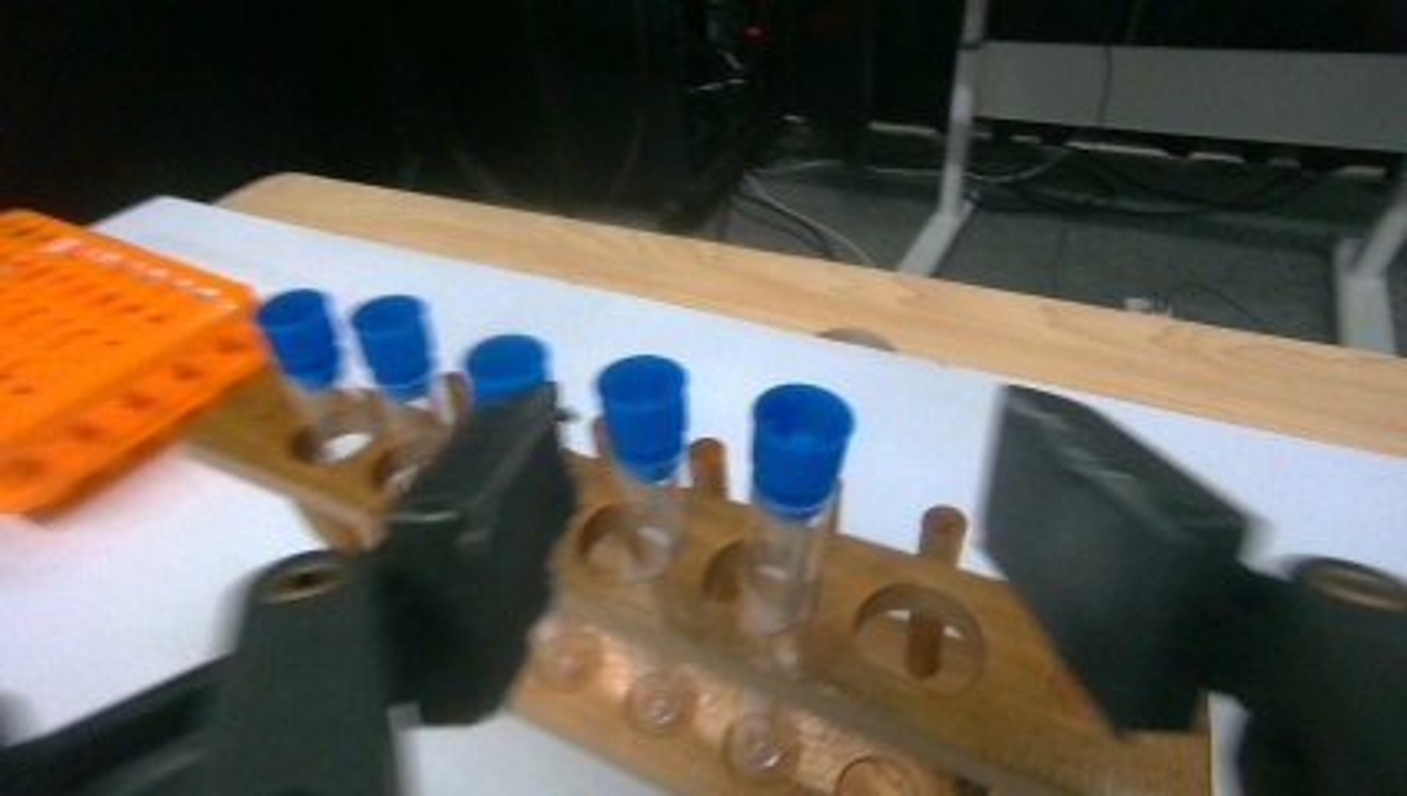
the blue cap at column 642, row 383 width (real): 14 mm
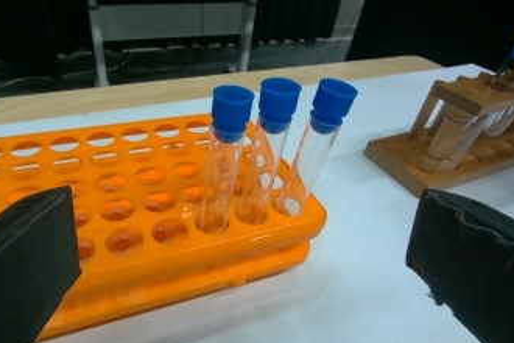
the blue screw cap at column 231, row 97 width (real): 15 mm
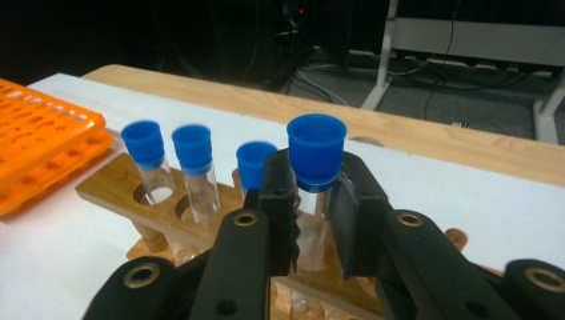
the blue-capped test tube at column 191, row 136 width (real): 13 mm
